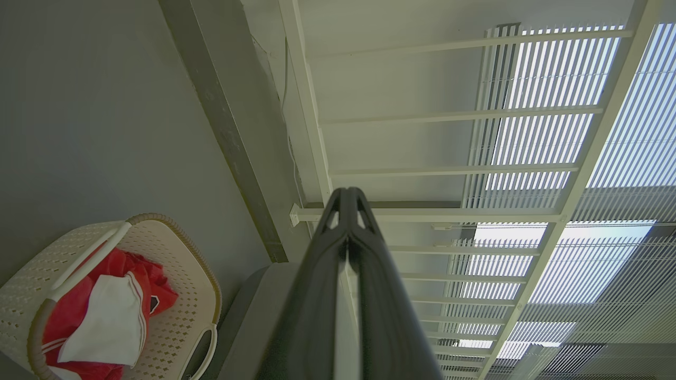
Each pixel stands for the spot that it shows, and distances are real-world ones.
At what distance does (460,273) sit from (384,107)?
0.81 metres

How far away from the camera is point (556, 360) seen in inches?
61.37

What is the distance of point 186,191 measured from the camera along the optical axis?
599 mm

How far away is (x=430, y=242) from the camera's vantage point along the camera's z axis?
112.9cm

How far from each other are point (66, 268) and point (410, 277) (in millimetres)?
1167

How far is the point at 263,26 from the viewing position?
2.570ft

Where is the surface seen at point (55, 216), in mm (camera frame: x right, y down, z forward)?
(-403, 50, 349)

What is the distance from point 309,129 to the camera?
2.590ft

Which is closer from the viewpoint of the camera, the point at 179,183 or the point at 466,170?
the point at 179,183

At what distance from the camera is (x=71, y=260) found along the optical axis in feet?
0.89

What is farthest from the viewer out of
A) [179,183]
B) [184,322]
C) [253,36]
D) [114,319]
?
[253,36]

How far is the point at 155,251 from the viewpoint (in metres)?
0.44

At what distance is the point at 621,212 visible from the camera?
991mm

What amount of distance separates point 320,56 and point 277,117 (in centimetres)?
31.7

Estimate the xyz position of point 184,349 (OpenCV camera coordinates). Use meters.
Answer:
(-0.266, 0.295, 0.439)

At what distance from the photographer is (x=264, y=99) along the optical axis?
84.0 cm

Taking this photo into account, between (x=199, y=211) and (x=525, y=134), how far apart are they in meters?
0.99

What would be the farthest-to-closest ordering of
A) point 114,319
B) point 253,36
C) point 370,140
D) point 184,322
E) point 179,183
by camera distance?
point 370,140
point 253,36
point 179,183
point 184,322
point 114,319

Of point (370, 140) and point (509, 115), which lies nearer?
point (509, 115)

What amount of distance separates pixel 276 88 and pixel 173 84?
40.8cm

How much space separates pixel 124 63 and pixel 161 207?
11.12 inches

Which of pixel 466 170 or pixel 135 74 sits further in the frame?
pixel 466 170

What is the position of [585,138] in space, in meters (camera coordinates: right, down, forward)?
(0.733, -0.126, 0.725)
